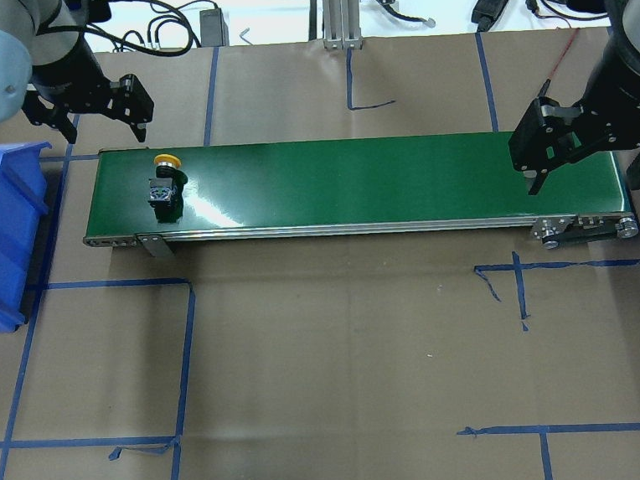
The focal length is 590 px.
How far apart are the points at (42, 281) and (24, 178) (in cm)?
15.8
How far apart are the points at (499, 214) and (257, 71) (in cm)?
52.2
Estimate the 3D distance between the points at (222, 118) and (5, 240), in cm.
40.0
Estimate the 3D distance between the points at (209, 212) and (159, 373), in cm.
24.4
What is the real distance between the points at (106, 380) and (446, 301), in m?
0.502
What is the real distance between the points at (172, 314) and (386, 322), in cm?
31.7
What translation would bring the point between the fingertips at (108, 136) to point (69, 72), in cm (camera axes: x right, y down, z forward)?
1.9, -2.9, -15.2
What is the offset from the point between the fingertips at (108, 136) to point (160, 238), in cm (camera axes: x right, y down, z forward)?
3.5, 12.6, 10.8
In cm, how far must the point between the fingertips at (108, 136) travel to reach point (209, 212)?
17.3
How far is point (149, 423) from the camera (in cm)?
80.5
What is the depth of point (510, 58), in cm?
104.2
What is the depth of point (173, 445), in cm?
79.6
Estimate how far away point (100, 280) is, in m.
0.906
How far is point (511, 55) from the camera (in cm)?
104.3
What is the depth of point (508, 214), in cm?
83.7
